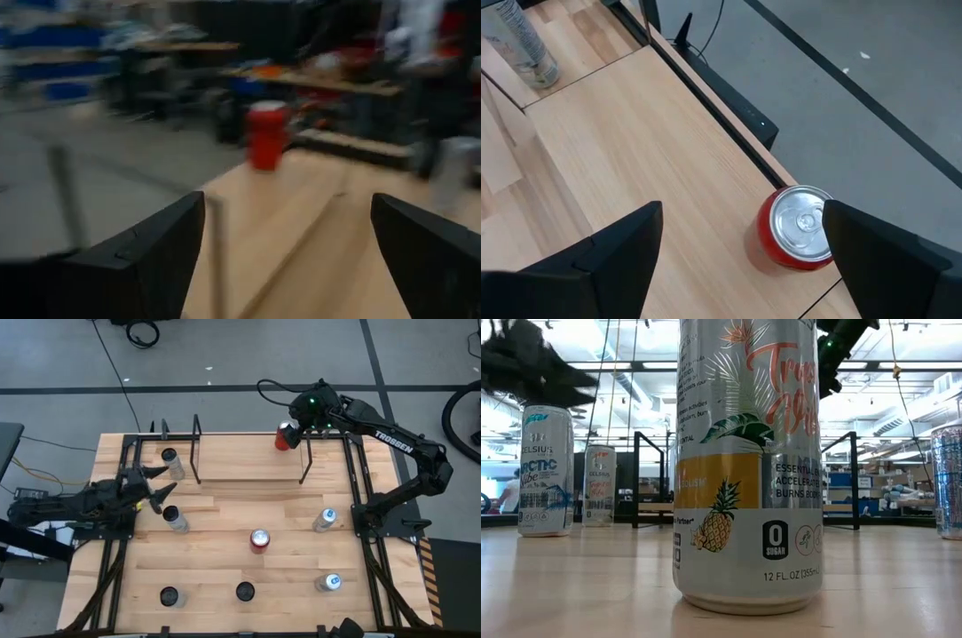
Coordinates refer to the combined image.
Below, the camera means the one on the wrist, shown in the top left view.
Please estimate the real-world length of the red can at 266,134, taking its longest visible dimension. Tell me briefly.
The longest visible dimension of the red can at 266,134 is 12.9cm.

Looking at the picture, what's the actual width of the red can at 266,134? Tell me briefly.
The real width of the red can at 266,134 is roughly 6.7cm.

